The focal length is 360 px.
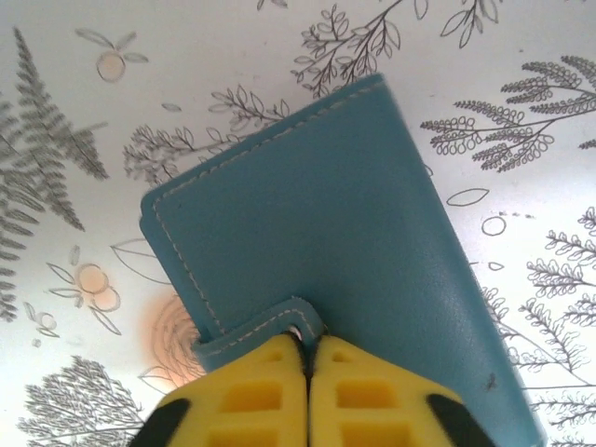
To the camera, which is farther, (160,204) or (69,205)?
(69,205)

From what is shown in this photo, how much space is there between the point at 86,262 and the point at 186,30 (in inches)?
3.10

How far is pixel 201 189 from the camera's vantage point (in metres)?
0.09

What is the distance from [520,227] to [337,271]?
0.179ft

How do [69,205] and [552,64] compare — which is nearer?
[552,64]

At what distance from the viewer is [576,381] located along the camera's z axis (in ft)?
0.35

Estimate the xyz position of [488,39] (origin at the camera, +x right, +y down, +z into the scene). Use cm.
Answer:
(4.9, -4.8, 9.3)

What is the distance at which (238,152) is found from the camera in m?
0.09

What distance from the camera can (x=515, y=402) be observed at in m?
0.09

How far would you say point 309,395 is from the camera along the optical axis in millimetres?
65

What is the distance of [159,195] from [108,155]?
32 mm

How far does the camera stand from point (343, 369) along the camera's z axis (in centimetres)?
7.2

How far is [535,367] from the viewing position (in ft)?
0.35

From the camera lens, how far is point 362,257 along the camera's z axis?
3.51 inches

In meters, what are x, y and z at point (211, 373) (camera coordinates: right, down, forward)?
(-0.018, 0.030, 0.071)

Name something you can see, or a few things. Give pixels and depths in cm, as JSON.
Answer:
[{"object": "card holder", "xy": [317, 214], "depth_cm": 8.9}]

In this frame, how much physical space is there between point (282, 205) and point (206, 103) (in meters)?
0.04
